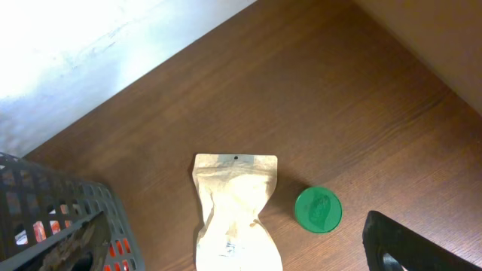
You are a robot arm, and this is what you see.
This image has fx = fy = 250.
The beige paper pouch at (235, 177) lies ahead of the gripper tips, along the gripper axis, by 28.9 centimeters.
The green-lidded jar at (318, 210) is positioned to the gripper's right.
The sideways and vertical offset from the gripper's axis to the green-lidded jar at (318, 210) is 11.3 centimeters right and 17.1 centimeters down.
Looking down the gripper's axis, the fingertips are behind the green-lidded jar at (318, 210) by 20.0 centimeters.
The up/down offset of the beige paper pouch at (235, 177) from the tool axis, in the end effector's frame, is 17.6 centimeters down.
